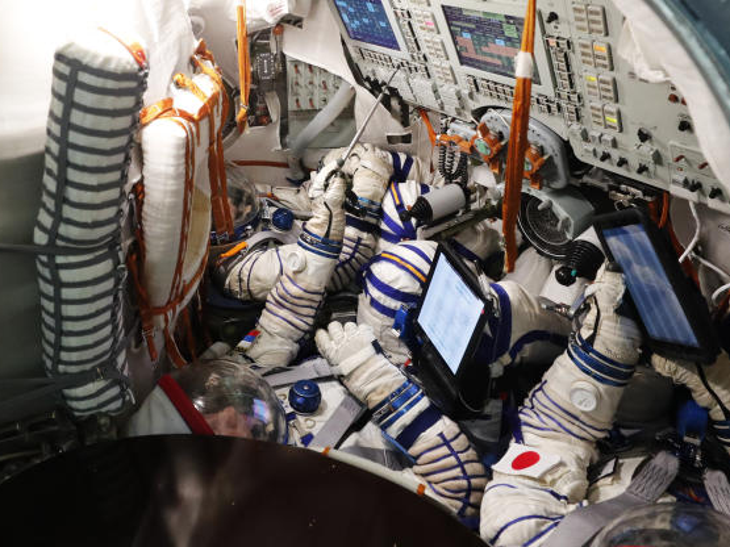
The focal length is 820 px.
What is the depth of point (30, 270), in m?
1.310
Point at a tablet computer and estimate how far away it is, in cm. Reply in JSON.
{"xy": [658, 287], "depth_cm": 129.2}
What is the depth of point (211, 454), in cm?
119.6
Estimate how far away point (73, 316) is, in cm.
130.5
